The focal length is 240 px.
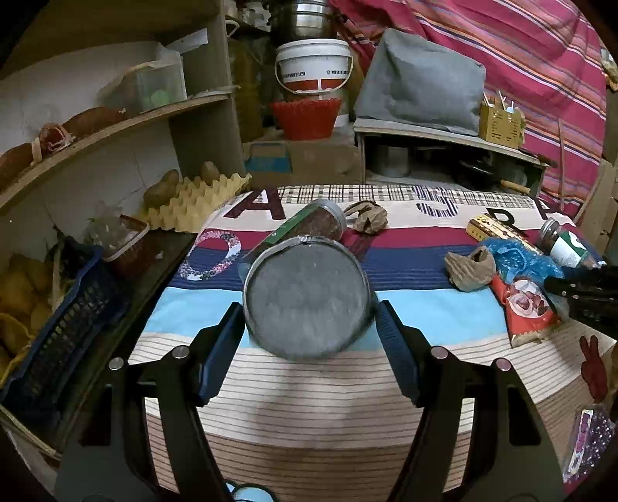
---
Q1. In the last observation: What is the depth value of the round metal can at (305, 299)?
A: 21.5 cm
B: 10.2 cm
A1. B

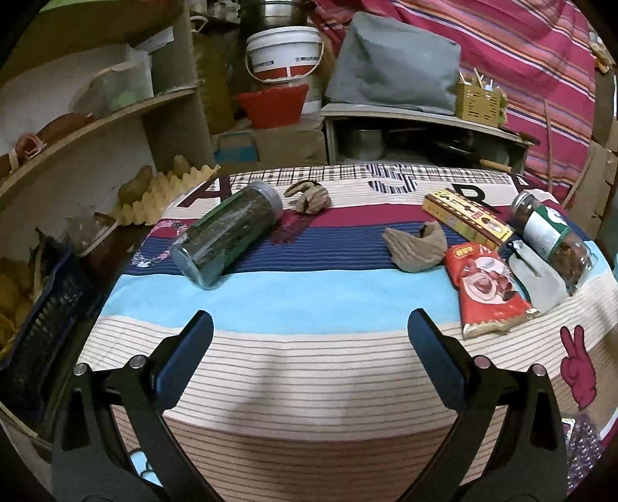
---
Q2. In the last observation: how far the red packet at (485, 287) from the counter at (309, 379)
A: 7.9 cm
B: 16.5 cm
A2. B

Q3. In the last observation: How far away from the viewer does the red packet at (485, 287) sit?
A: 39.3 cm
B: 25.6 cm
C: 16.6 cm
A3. C

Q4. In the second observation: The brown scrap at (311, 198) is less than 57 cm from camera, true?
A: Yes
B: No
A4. A

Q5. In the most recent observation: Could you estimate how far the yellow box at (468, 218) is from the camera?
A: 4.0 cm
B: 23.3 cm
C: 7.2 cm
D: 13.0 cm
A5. B

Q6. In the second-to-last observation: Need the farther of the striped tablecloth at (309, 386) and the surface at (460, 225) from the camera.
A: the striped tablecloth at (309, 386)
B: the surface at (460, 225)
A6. B

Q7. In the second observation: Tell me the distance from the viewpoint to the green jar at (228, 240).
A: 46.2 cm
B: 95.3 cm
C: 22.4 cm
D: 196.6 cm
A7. C

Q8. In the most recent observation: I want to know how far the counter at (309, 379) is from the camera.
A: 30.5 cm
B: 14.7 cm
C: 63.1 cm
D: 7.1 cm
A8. B

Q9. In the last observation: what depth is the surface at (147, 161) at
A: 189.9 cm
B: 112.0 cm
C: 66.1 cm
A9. C

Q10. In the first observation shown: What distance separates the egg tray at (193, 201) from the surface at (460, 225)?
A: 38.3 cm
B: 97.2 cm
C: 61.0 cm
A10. C

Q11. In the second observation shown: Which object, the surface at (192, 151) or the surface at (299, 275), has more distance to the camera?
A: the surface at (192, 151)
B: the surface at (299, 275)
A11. A

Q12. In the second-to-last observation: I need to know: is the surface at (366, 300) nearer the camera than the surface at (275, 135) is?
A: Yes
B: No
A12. A

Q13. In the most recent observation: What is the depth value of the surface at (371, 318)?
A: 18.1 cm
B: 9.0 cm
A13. A

